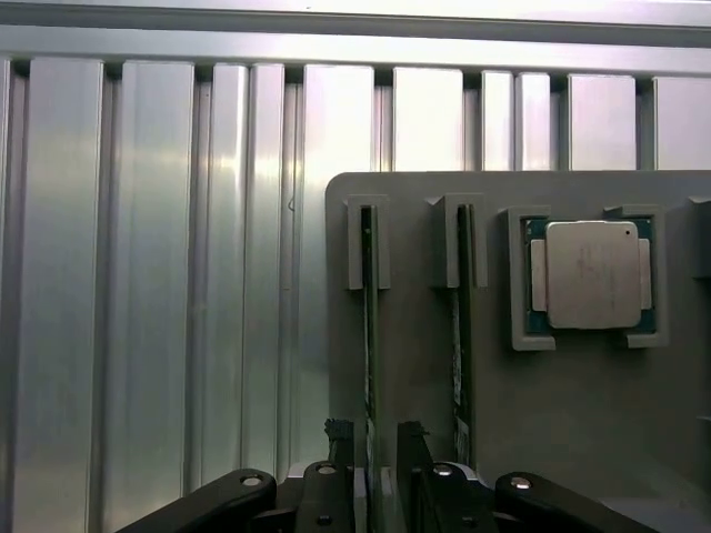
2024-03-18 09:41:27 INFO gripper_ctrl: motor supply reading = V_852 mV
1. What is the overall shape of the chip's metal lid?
Roughly square with rounded corners
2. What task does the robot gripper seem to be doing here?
Gripping a thin board held in a grey fixture
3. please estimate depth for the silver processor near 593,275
It's roughly 172 mm from the lens.
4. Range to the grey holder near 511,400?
About 181 mm from the camera.
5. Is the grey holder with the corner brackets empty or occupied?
It is occupied by a computer chip.
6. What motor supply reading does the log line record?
V_852 mV
